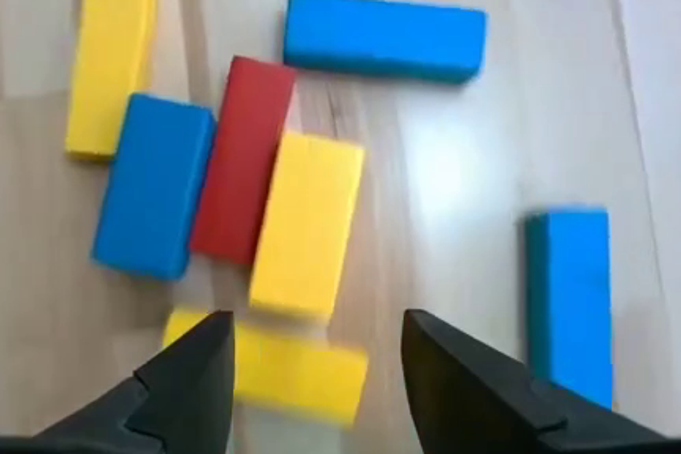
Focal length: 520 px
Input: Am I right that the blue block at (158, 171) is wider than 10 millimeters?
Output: Yes.
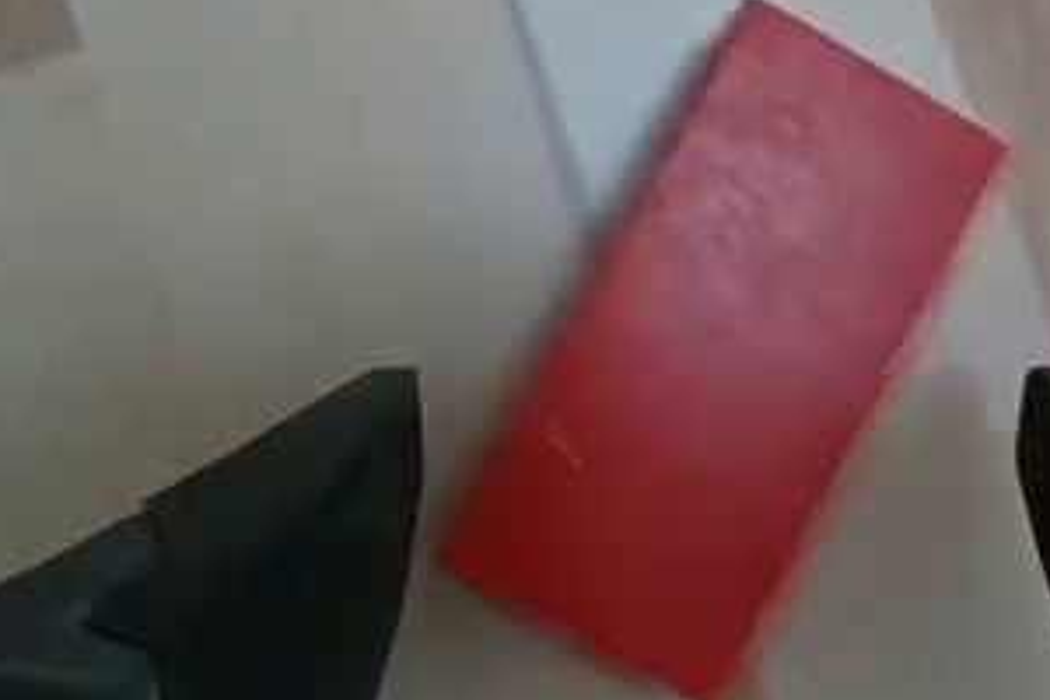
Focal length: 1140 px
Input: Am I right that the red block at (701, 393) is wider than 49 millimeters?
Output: No.
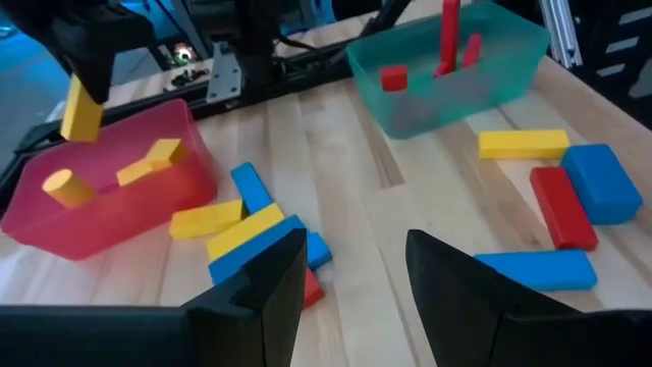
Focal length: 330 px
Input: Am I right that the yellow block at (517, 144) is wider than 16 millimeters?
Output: Yes.
